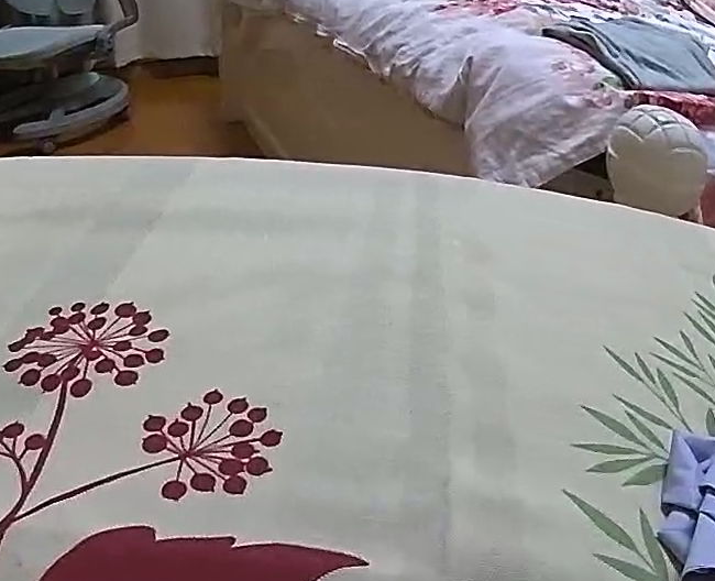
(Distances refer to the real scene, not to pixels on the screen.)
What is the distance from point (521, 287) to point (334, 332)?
0.086 meters

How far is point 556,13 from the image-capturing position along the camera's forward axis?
31.14 inches

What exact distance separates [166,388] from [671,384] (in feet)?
0.595

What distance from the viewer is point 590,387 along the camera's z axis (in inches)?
8.85

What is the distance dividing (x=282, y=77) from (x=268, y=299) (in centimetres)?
134.6

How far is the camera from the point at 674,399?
0.743 feet

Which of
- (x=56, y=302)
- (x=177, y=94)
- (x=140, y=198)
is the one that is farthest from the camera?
(x=177, y=94)

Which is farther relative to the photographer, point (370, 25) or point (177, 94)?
point (177, 94)

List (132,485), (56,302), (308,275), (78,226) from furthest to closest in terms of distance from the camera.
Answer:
(78,226), (308,275), (56,302), (132,485)

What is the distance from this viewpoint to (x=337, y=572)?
154mm

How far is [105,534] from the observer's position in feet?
0.506

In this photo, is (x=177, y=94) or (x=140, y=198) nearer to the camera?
(x=140, y=198)

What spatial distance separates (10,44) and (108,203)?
6.555 ft

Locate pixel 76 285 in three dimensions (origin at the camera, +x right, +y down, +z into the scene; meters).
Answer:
(-0.109, -0.004, 0.250)

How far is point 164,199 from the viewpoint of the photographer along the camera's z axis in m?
0.315

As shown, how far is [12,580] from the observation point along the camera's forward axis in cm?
13.8

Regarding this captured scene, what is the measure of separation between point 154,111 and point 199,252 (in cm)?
221.8

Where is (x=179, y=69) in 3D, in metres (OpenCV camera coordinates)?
(-0.694, -0.950, 2.682)

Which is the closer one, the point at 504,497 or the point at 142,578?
the point at 142,578

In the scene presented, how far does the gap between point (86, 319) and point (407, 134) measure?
2.155 ft

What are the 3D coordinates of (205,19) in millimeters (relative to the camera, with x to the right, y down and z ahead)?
(-561, -1140, 2595)

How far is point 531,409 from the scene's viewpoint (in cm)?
21.2

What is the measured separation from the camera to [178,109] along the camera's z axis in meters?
2.330
